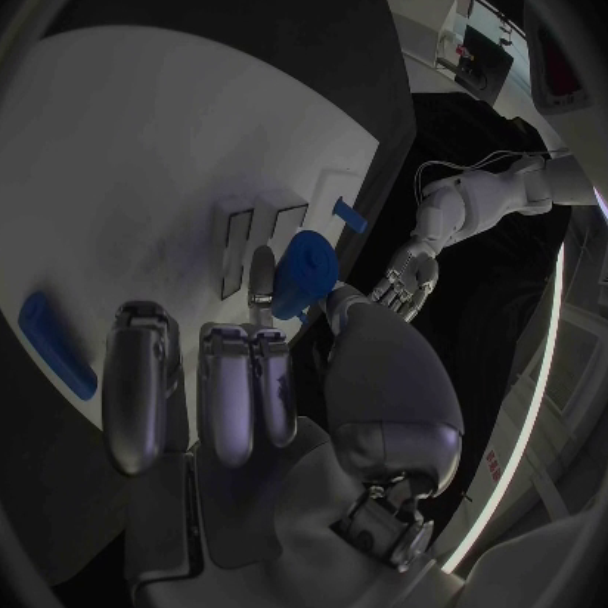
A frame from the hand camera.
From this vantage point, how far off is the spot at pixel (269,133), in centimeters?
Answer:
9.8
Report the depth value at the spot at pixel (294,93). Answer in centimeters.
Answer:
9.3
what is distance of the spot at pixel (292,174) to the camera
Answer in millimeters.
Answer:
138
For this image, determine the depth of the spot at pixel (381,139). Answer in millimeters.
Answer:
257
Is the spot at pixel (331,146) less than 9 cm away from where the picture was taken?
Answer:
No.
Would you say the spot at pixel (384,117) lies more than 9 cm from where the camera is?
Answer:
Yes.
